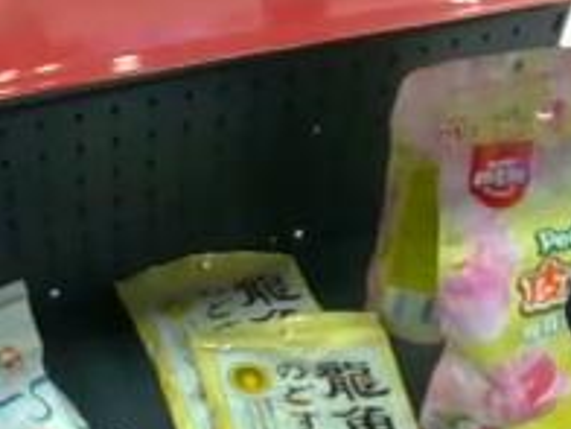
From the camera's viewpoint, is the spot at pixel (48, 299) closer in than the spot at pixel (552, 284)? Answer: No.
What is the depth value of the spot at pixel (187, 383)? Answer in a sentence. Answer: Seen from the camera, the spot at pixel (187, 383) lies at a depth of 61.4 cm.
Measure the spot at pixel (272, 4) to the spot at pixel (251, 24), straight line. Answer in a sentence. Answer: As the crow flies, the spot at pixel (272, 4) to the spot at pixel (251, 24) is 0.7 cm.
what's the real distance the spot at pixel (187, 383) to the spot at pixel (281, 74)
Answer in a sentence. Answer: The spot at pixel (281, 74) lies at a distance from the spot at pixel (187, 383) of about 21.5 cm.
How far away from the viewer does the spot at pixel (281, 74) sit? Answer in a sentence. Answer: Relative to the camera, the spot at pixel (281, 74) sits at a depth of 65.9 cm.
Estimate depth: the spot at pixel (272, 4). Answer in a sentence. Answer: Seen from the camera, the spot at pixel (272, 4) lies at a depth of 22.4 cm.
